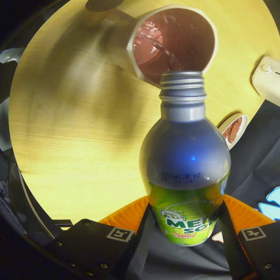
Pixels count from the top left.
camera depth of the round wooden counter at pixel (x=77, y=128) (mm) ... 243
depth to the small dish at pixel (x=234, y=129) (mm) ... 446
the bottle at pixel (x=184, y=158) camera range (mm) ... 74
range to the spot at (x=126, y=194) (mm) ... 432
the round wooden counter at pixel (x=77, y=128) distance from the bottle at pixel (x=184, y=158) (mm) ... 220
